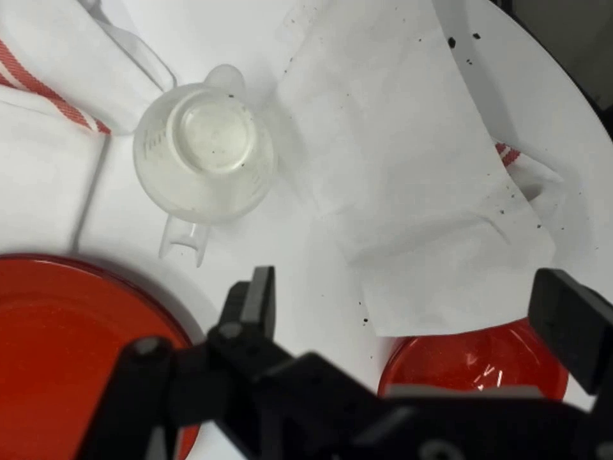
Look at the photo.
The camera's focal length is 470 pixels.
the flat round red plate at pixel <42, 358> camera depth:
0.391 m
the jar at pixel <205, 153> distance from lens:
0.288 m
depth to the spot at pixel <525, 399>:
0.095 m
greater camera distance (the spot at pixel <146, 392>, the spot at pixel <172, 250>):
the spot at pixel <172, 250>
closer one (the spot at pixel <595, 365>, the spot at pixel <111, 151>):
the spot at pixel <595, 365>
the spot at pixel <37, 36> depth estimate:
0.309 m
sensor-to-spot at pixel <389, 184> distance:
0.365 m
